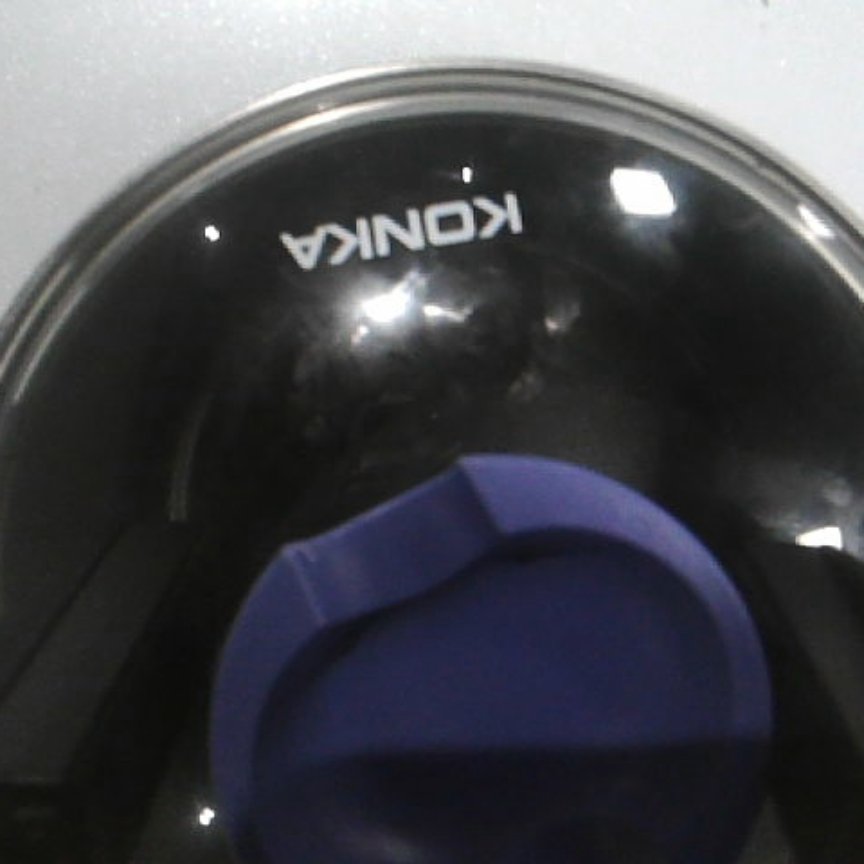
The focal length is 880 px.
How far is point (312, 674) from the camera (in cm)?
9.6
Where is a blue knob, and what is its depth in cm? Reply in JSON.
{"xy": [486, 677], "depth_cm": 9.7}
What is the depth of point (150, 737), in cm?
8.8
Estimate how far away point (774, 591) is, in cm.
9.7
